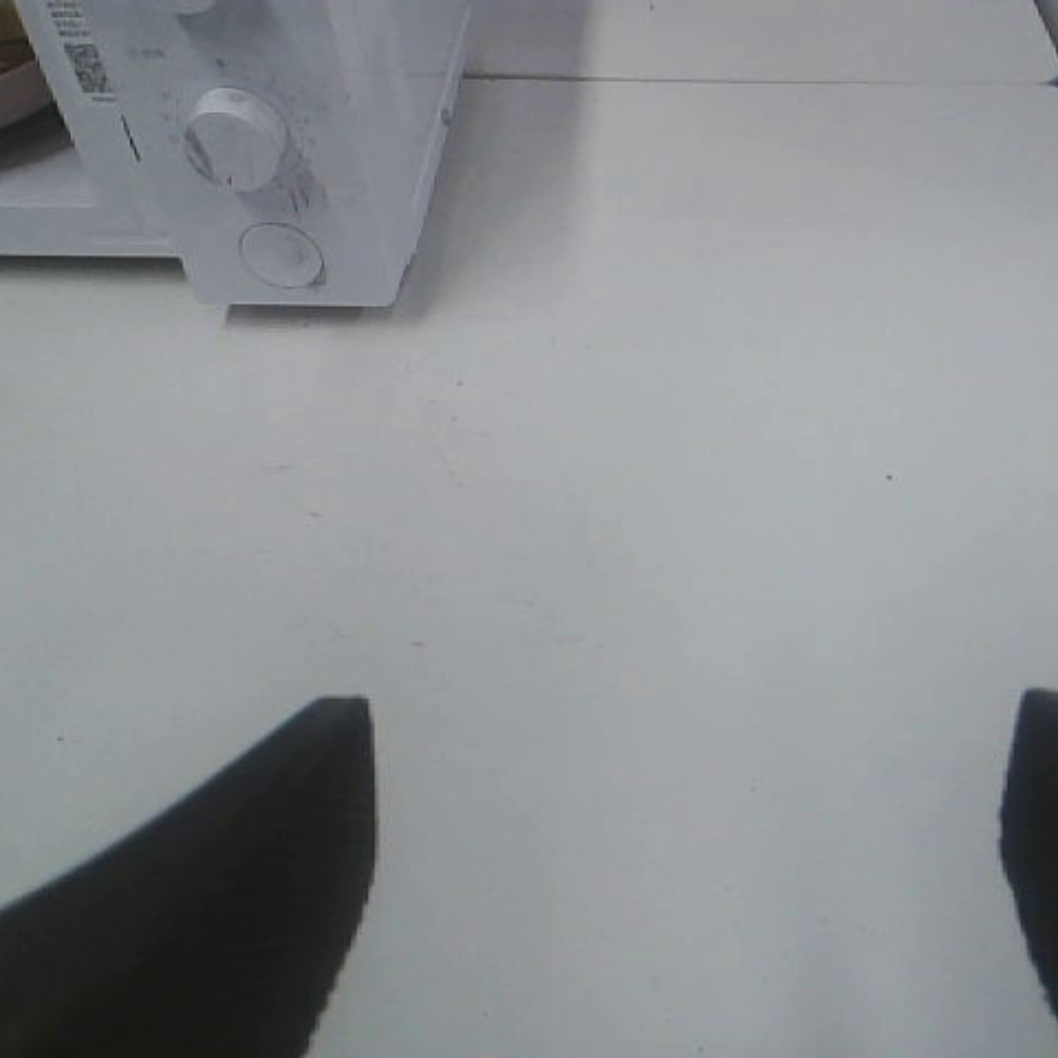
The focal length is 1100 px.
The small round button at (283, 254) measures 3.5 centimeters across.
